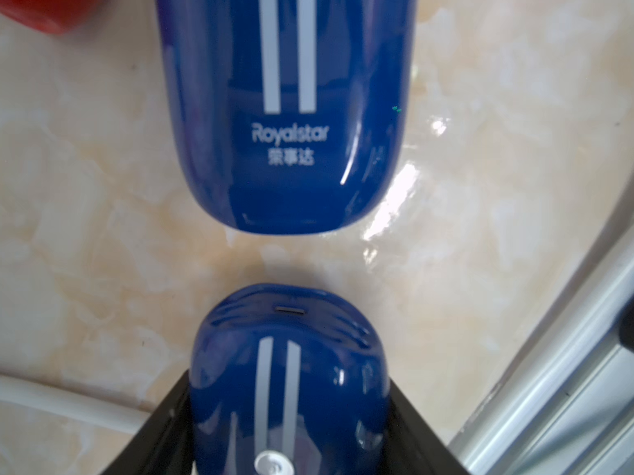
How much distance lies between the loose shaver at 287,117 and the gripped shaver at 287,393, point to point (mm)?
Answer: 58mm
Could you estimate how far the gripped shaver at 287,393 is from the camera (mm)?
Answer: Estimated at 65mm.
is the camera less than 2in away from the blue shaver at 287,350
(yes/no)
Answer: no
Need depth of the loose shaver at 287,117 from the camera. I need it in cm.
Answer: Estimated at 5.4cm.
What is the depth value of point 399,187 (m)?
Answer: Point 399,187 sits about 0.093m away.
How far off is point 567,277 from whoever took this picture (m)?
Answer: Point 567,277 sits about 0.109m away.
